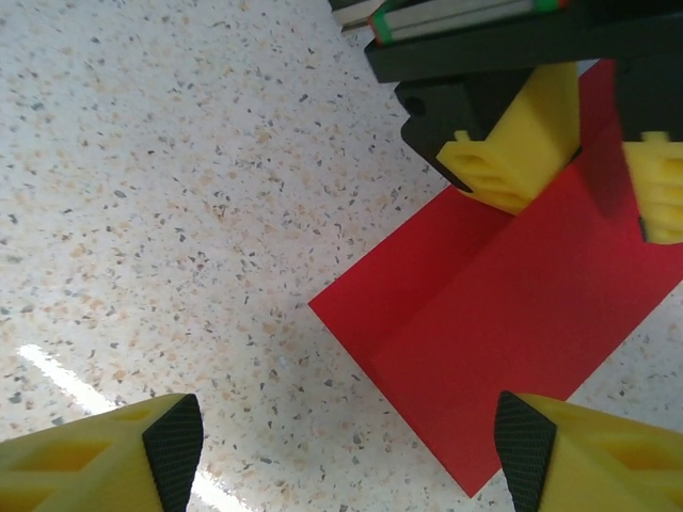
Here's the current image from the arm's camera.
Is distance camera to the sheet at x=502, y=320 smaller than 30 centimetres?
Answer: Yes.
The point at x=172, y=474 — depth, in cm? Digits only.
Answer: 8.0
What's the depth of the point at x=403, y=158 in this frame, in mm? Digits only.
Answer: 175
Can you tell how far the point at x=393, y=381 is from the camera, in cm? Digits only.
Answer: 15.5
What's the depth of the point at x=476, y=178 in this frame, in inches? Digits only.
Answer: 4.9
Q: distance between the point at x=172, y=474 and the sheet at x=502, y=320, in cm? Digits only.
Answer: 12.8
